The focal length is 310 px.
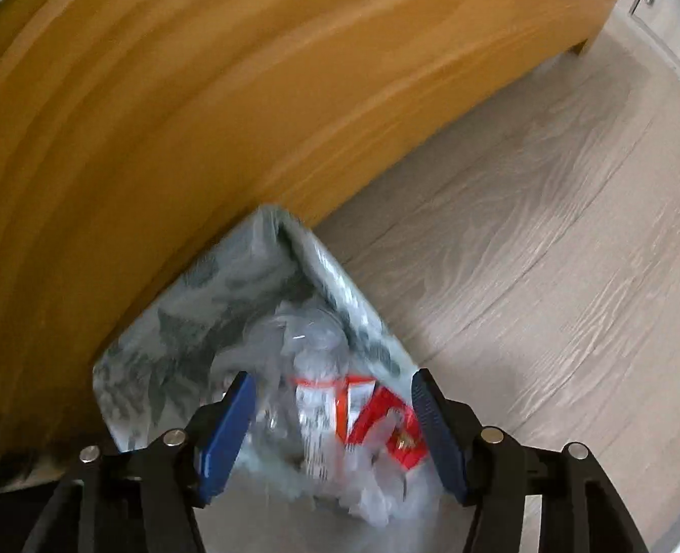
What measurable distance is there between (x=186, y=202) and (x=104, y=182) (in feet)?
0.17

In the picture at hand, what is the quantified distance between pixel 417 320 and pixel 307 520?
9.60 inches

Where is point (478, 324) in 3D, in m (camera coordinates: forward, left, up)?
(0.321, -0.155, -0.052)

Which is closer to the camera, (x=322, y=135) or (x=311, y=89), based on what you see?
(x=311, y=89)

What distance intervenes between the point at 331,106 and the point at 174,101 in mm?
95

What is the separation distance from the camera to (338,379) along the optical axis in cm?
28.8

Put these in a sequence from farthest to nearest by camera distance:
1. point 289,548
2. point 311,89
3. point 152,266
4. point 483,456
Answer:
point 289,548 > point 152,266 > point 311,89 > point 483,456

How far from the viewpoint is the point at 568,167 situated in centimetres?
32.9

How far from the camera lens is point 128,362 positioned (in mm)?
195

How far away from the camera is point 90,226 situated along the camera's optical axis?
10.6 cm

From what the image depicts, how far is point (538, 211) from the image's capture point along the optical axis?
329 mm

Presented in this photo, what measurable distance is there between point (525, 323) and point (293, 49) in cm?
34.5

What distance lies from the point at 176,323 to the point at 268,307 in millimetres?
107

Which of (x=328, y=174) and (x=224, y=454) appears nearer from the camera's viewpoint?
(x=224, y=454)

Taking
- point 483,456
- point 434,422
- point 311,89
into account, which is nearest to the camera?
point 483,456

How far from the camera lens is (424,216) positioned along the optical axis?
0.35m

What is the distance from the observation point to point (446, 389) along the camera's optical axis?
1.036ft

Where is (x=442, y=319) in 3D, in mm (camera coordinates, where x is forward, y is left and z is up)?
(329, -113, -46)

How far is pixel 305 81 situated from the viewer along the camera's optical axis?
133mm

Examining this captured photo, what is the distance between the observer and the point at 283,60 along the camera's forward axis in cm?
11.2

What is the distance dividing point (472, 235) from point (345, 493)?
311 mm

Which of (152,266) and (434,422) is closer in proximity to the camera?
(434,422)

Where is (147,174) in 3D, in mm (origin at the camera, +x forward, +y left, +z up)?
(113, 84, 46)
